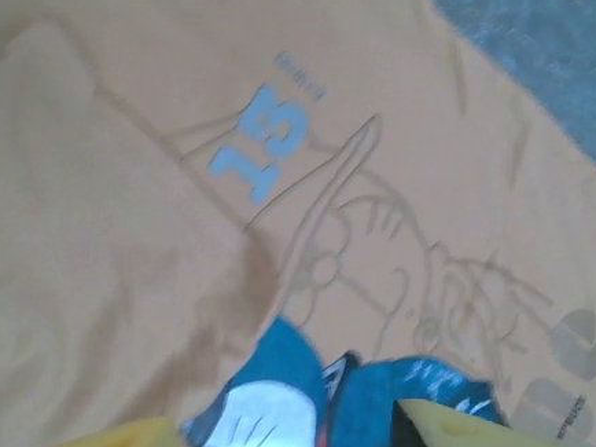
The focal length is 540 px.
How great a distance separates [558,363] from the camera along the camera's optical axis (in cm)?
33.0

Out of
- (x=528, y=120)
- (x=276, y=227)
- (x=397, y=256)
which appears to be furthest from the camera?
(x=528, y=120)

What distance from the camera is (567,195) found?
0.32 meters

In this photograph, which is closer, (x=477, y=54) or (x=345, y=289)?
(x=345, y=289)

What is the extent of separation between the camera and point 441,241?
27.6 centimetres

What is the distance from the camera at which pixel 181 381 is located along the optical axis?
217 mm

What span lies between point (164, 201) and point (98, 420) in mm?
87

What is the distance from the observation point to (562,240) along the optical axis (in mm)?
321

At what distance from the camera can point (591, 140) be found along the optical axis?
325 mm

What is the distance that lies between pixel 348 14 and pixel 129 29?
0.315 feet

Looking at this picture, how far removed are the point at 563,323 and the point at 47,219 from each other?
0.29 m

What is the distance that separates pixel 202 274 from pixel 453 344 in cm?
14.6

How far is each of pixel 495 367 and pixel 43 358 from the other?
23.4 centimetres

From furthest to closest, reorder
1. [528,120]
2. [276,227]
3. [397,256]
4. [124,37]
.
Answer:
1. [528,120]
2. [397,256]
3. [276,227]
4. [124,37]

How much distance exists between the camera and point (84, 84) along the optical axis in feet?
0.62

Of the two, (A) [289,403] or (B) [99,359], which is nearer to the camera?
(B) [99,359]

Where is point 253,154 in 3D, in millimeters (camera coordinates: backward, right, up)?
(-223, -19, 28)

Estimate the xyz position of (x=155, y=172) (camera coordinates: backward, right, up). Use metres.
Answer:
(-0.204, -0.054, 0.019)

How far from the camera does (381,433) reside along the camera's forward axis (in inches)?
10.58

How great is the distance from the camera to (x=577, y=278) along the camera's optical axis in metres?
0.33

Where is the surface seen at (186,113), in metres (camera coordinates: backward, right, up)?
(-0.208, -0.043, 0.042)

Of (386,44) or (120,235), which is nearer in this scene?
(120,235)
